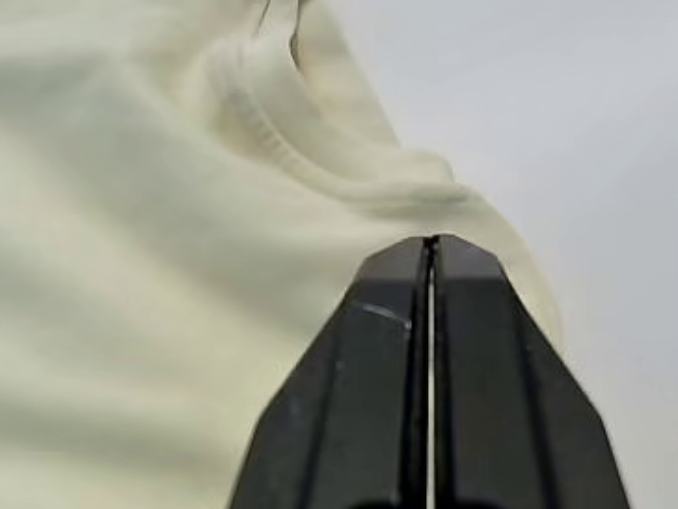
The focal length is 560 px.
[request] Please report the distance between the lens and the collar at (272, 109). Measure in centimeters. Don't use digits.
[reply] Nineteen centimetres
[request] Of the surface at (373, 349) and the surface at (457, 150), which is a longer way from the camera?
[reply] The surface at (457, 150)
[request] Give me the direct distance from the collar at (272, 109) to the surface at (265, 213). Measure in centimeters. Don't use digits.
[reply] Four centimetres
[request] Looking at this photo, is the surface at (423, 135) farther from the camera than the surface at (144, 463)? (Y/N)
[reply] Y
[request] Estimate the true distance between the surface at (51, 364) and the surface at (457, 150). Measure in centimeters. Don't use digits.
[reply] Twelve centimetres
